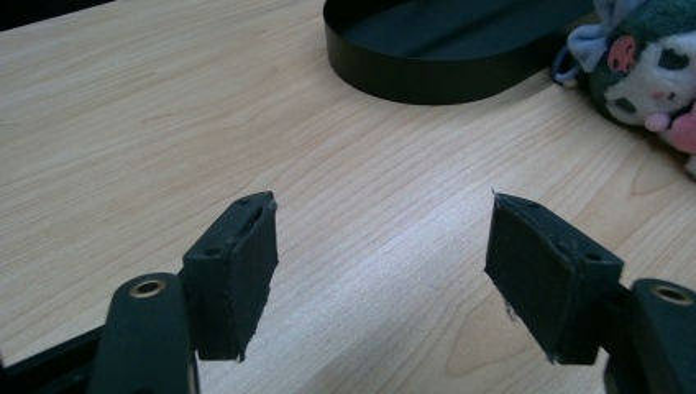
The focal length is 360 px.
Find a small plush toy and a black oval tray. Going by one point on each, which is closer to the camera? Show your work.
Small plush toy: pixel (634, 51), depth: about 17.5 cm
Black oval tray: pixel (465, 36), depth: about 27.0 cm
Compare the depths: 17.5 < 27.0
Answer: small plush toy
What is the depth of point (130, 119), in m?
0.235
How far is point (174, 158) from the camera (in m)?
0.206
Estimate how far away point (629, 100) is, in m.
0.187
